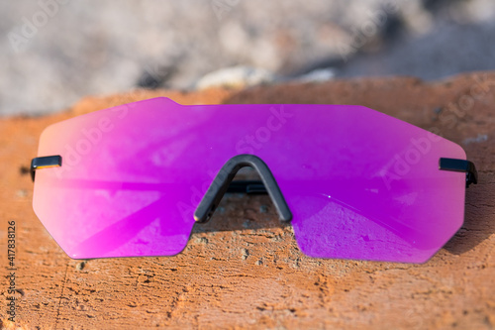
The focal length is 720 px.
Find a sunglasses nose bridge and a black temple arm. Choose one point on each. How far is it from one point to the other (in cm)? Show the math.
Sunglasses nose bridge: pixel (227, 180), depth ≈ 24.2 cm
Black temple arm: pixel (460, 167), depth ≈ 23.8 cm
Difference across the image ≈ 7.8 cm
Depth difference = 24.2 - 23.8 = 0.4 cm
Straight-line distance = √(difference across the image² + depth difference²) = √(7.8² + 0.4²) = 7.8 cm
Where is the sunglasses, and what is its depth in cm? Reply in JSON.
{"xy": [292, 162], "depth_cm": 25.0}
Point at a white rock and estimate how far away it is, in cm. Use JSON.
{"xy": [235, 77], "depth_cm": 32.6}
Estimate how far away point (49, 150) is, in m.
0.264
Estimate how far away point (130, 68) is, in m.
0.379
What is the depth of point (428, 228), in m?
0.235
